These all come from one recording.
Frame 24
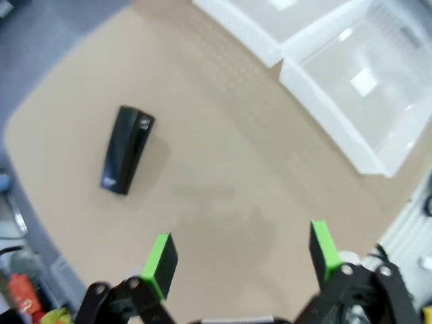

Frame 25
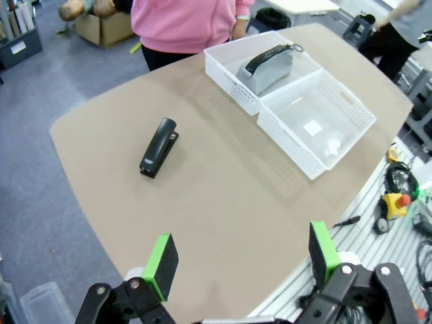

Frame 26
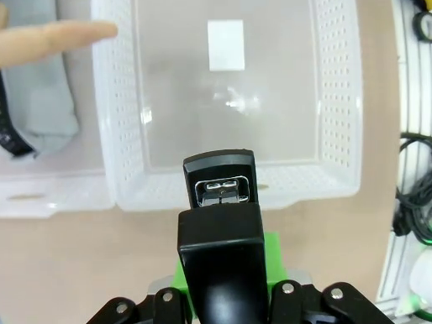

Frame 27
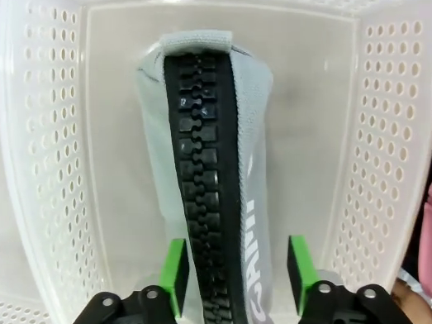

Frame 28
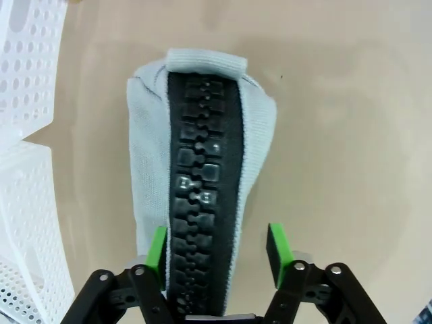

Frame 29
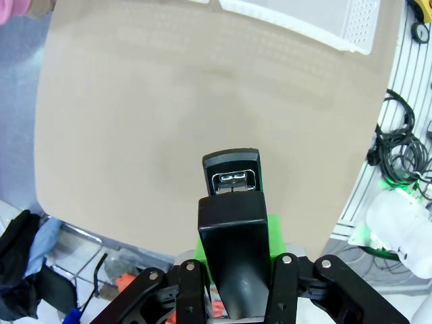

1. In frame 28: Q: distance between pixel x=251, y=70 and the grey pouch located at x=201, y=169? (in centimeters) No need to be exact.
8cm.
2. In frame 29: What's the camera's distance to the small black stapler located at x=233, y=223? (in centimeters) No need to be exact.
9cm.
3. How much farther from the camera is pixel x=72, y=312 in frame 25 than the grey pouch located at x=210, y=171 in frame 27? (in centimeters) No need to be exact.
87cm.
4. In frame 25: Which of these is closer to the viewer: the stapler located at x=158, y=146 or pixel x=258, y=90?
The stapler located at x=158, y=146.
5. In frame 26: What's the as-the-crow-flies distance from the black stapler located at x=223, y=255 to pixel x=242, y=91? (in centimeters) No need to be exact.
24cm.
